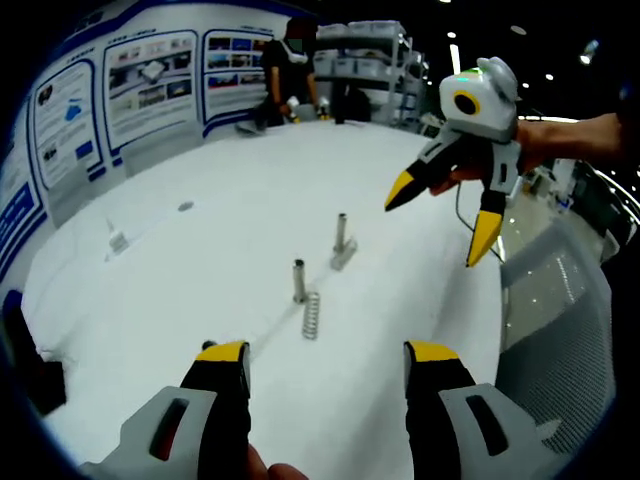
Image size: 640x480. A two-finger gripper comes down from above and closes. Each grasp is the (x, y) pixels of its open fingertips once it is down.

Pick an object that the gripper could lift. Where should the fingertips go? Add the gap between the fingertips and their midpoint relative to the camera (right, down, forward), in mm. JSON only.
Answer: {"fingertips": [[293, 304], [310, 267]], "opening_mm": 53, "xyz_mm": [-22, 41, 216]}

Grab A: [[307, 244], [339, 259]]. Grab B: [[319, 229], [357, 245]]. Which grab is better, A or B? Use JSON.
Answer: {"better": "B", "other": "misses"}

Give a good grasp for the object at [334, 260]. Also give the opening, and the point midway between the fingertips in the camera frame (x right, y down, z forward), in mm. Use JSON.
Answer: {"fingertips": [[322, 230], [359, 238]], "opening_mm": 51, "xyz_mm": [23, -15, 285]}

